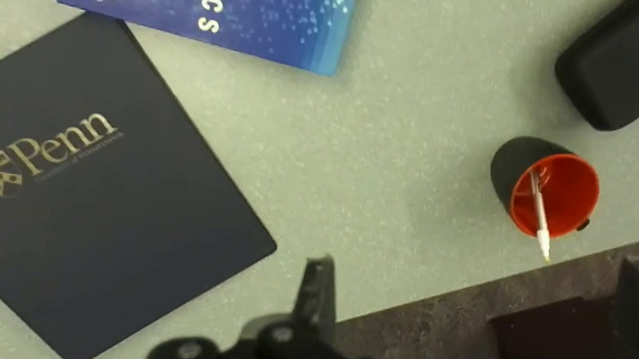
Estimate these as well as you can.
nearer the camera, the point at (483,27) or the point at (629,255): the point at (483,27)
the point at (294,94) distance to camera: 21 inches
the point at (391,203) to the point at (28,10) dist: 15 inches
